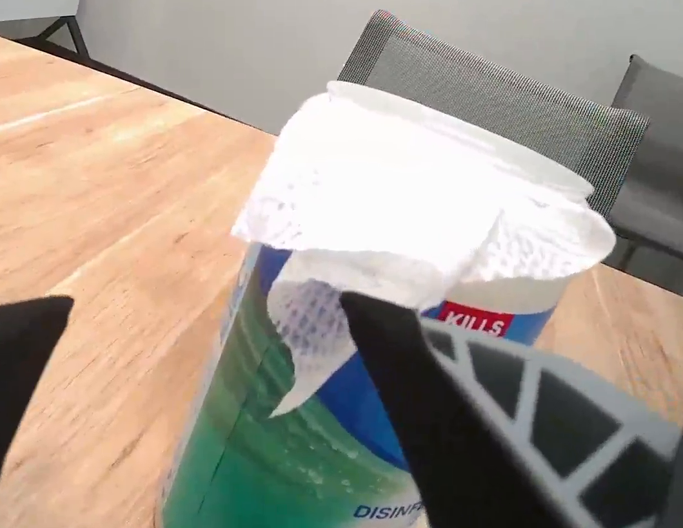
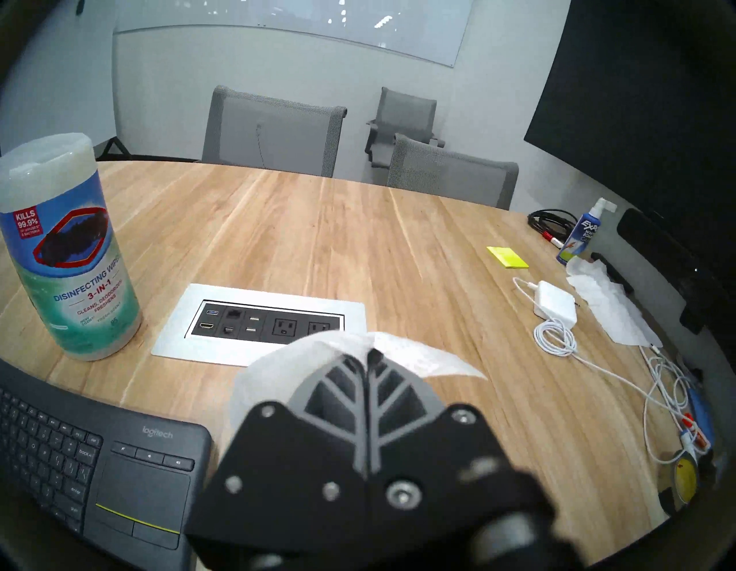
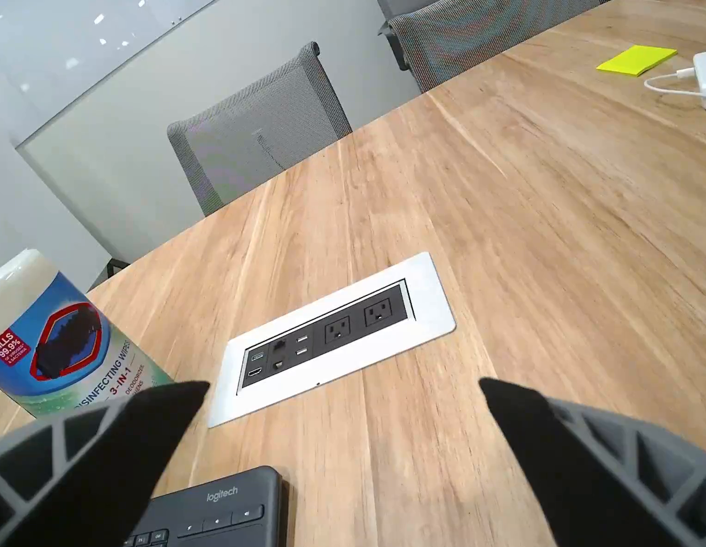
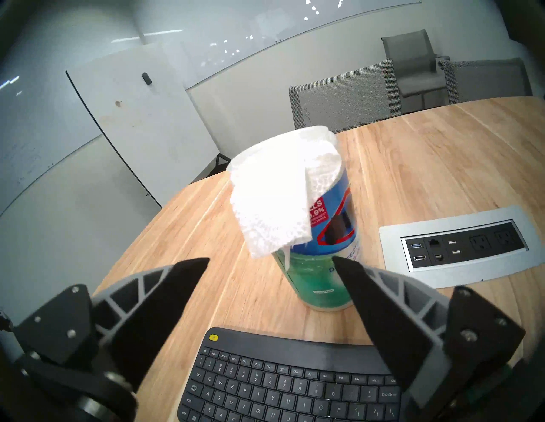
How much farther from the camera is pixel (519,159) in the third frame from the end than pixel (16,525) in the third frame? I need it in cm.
114.3 cm
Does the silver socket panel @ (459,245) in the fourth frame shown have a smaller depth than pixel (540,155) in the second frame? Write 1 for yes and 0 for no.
1
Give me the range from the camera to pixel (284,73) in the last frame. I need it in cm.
209.3 cm
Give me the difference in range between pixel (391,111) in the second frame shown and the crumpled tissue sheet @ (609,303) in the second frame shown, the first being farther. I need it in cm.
149.7 cm
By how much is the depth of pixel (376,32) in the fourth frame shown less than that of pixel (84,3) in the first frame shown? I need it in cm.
91.4 cm
